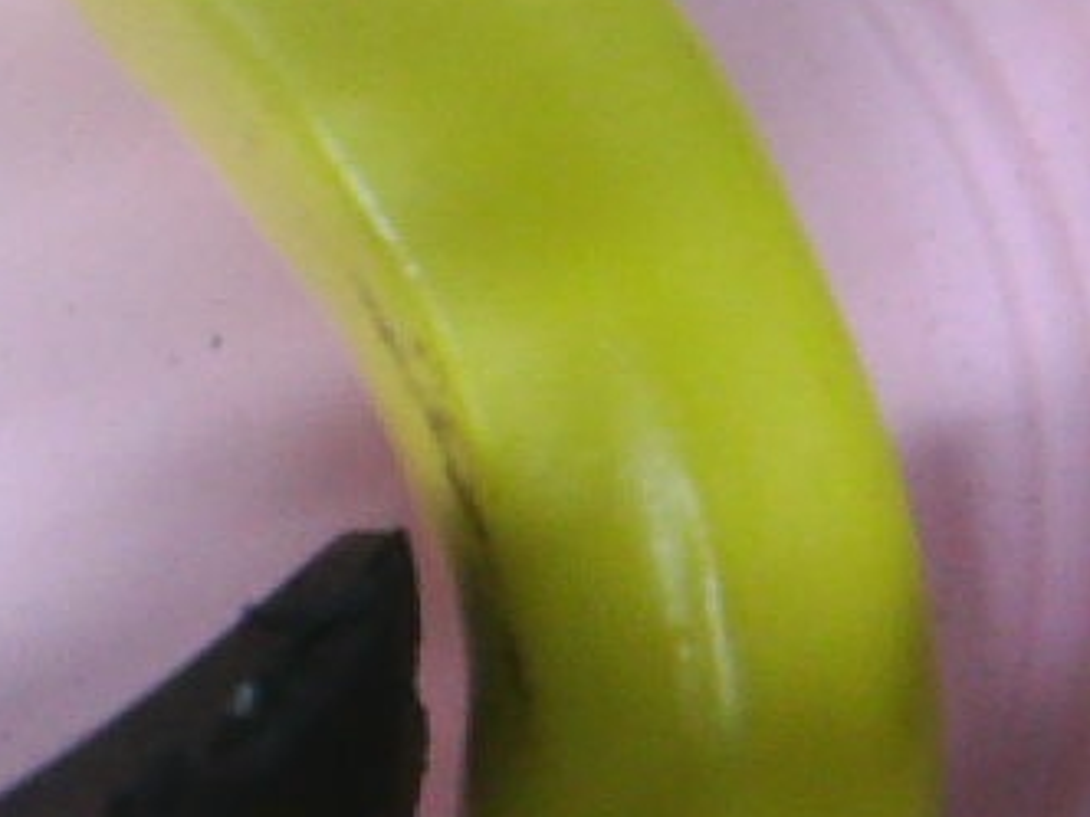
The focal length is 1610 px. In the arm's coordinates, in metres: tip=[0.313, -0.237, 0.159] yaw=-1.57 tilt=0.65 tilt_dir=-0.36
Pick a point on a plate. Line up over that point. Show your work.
Plate: at (44, 418)
Spot straight below the gripper: (774, 716)
Error right in the image ≈ -0.056 m
Error up in the image ≈ 0.023 m
Image right, in the arm's axes = (cos(yaw), sin(yaw)) = (cos(-1.57), sin(-1.57)) = (0.001, -1.000)
Image up, in the arm's axes = (-sin(yaw), cos(yaw)) = (1.000, 0.001)
Move = error right × image right + error up × image up = -0.056 × (0.001, -1.000) + 0.023 × (1.000, 0.001) = (0.023, 0.056) m
Goal = tip + move = (0.313, -0.237) + (0.023, 0.056) = (0.336, -0.181) m
Distance to move = √(0.023² + 0.056²) = 0.061 m
Lined up before the move (within 0.02 m)? 0.061 ≥ 0.02, so no
